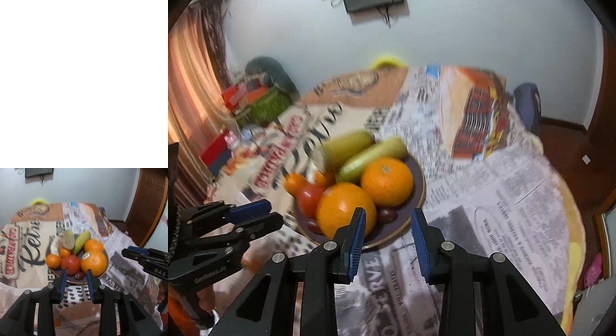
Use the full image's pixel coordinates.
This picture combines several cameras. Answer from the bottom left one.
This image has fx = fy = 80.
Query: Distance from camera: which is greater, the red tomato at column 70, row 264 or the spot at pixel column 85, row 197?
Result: The spot at pixel column 85, row 197 is more distant.
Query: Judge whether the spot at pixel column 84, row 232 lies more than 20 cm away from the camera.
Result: yes
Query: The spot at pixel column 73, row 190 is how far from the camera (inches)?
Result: Somewhere near 38.6 in.
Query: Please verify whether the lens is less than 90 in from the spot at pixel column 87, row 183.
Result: yes
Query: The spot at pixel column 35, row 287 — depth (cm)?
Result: 15.6 cm or so.
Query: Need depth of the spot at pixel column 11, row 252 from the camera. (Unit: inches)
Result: Around 7.8 in.
